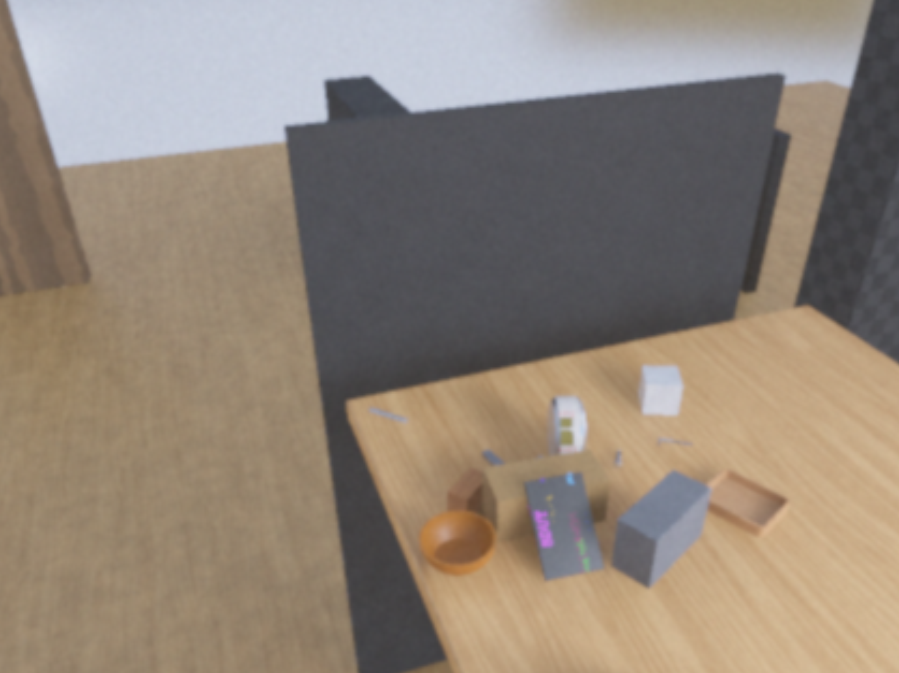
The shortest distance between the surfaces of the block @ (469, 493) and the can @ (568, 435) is 8.2 cm.
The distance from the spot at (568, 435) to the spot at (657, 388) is 18.5 cm.
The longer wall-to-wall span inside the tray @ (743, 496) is 7.8 cm.
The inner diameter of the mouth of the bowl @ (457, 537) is 7.6 cm.
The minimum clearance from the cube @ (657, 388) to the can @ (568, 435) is 11.3 cm.
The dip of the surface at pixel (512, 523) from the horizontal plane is 90°.
